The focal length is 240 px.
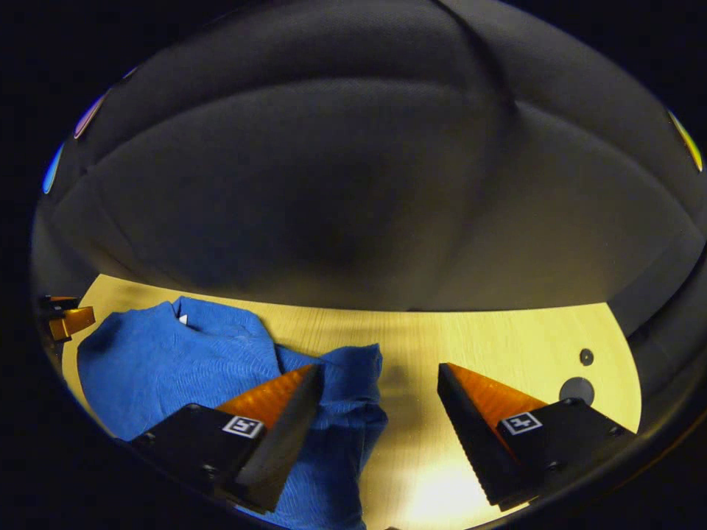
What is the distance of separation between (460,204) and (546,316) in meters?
0.231

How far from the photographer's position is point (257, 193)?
0.132 metres

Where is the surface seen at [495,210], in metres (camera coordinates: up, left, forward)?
(0.039, -0.086, 0.122)

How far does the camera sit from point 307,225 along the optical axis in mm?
154

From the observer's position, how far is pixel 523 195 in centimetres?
10.8

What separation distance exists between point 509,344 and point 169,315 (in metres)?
0.421

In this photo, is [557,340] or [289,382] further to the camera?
[557,340]

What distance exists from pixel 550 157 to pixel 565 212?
0.053m

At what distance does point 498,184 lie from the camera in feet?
0.351

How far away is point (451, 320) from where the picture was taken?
23.8 centimetres

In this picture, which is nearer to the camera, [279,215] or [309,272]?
[279,215]

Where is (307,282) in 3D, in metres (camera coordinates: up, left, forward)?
(-0.018, 0.044, 0.220)

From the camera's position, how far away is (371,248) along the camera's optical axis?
169 mm

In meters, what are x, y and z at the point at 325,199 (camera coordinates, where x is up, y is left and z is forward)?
(0.044, 0.017, 0.134)

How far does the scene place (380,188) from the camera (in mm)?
124

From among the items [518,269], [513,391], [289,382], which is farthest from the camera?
[518,269]

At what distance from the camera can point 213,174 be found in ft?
0.383

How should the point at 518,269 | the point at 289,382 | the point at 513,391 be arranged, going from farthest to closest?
1. the point at 518,269
2. the point at 289,382
3. the point at 513,391

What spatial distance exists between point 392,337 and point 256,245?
167 mm

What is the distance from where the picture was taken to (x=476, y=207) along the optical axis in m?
0.124

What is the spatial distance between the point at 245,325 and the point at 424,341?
0.195 metres

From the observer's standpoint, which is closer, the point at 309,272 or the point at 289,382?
the point at 289,382

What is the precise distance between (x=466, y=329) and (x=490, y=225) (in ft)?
0.480
